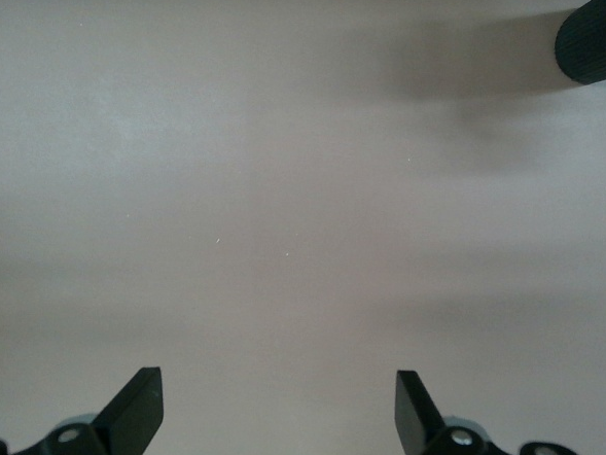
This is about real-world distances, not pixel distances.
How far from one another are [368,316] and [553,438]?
34.1cm

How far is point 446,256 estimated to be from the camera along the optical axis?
555 millimetres

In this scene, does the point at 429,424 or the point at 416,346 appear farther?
the point at 416,346

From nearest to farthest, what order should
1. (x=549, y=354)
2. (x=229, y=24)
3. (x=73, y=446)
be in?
(x=73, y=446) < (x=229, y=24) < (x=549, y=354)

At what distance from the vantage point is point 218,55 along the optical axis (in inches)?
20.92

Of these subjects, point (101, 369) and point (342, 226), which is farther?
point (101, 369)

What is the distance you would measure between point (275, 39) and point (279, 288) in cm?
33.8

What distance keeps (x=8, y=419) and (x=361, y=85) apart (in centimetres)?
73.1

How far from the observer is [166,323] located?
23.09 inches

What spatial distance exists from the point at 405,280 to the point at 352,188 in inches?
5.94

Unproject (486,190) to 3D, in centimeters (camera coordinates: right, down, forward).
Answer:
(25.1, -5.0, 54.1)

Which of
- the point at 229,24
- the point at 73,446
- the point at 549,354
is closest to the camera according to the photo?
the point at 73,446

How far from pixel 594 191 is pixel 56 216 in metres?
0.753

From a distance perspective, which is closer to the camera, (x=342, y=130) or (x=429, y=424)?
(x=429, y=424)

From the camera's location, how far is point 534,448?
0.097 metres

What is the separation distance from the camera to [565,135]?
0.526 metres

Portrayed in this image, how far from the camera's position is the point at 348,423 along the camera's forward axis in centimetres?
59.7

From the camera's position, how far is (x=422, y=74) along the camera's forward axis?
1.717ft

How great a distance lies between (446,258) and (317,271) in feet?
0.597

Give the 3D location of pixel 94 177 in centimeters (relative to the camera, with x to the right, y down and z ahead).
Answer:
(-29.3, -7.0, 56.1)

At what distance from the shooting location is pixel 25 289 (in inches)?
23.16

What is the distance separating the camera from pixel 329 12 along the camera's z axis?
0.518m

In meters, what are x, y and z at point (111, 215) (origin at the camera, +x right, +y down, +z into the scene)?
(-0.272, -0.017, 0.567)
